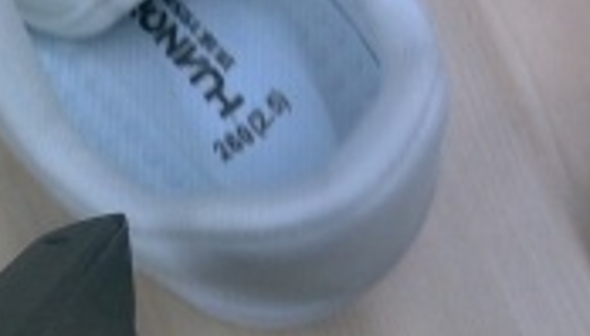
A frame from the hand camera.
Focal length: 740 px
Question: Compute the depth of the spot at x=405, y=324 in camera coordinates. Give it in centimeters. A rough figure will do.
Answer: 20 cm

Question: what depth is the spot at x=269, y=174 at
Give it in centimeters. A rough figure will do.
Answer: 19 cm

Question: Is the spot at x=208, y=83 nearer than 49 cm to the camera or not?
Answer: yep

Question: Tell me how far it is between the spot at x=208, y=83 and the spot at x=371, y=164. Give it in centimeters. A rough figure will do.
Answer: 7 cm

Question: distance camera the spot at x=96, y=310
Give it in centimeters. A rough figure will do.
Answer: 9 cm

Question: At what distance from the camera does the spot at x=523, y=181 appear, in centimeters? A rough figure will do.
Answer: 21 cm

